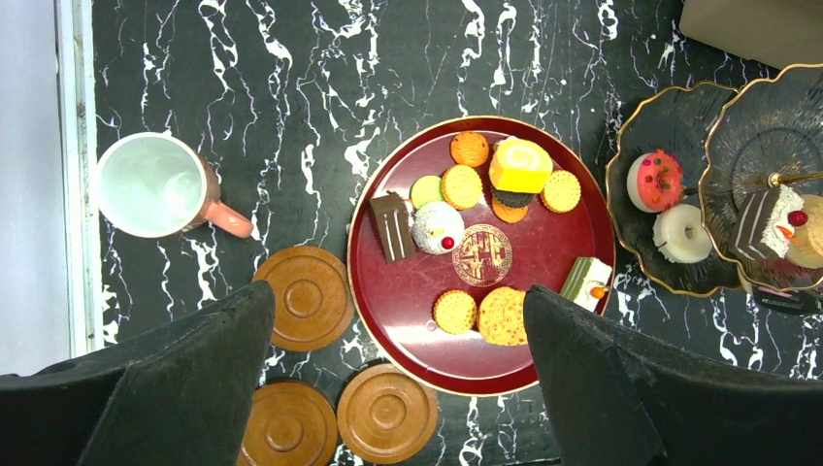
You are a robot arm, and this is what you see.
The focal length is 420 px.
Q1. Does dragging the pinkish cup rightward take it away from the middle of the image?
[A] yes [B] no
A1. B

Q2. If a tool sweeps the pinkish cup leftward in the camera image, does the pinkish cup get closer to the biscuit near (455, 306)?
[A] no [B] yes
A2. A

